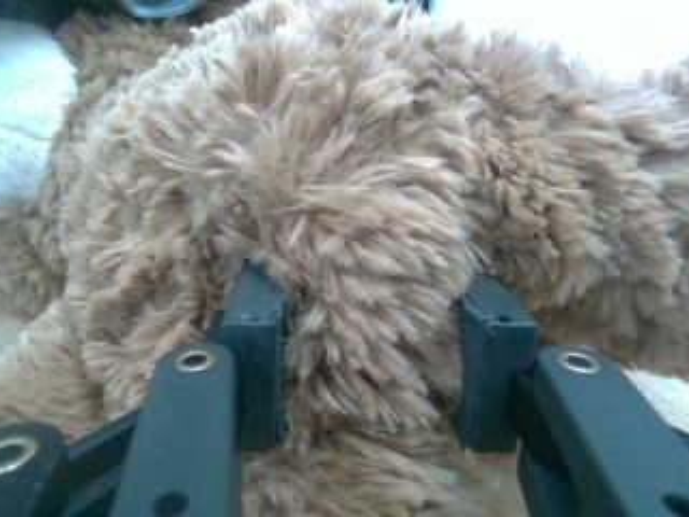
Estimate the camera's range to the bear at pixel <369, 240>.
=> 7.8 cm
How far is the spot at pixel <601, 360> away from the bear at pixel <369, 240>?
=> 3.9 cm
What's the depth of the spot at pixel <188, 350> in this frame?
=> 6.9 cm
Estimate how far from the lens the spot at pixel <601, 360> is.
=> 7.0 cm
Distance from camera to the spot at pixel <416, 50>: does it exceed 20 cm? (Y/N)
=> N
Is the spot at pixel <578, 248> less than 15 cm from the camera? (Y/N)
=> Y
